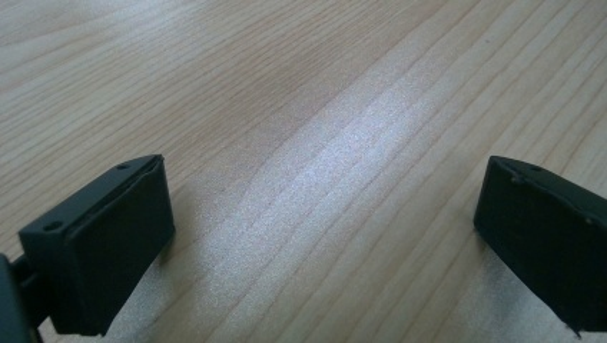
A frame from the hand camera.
Q1. Say whether the spot at pixel (527,49) sits closer to the lens than the spot at pixel (428,230) does.
A1. no

Q2. Looking at this photo, what's the depth of the spot at pixel (269,323) (mm)? Reply in plain English.
A2. Roughly 86 mm.

Q3. distance camera the spot at pixel (574,109)
[mm] Reply in plain English.
A3. Maybe 115 mm.

Q4. If you stretched a string from the spot at pixel (12,173) straight to the spot at pixel (269,323), how long would it be (mm)? Reply in plain English.
A4. ~97 mm

Q5. What depth does the camera see the spot at pixel (12,173) at (mm)? Reply in plain English.
A5. Its depth is about 101 mm.

Q6. depth of the spot at pixel (344,292)
[mm] Reply in plain English.
A6. Somewhere near 89 mm.

Q7. How far off is the spot at pixel (13,170) from whoever took this picture (mm)? Reply in plain English.
A7. Close to 102 mm.

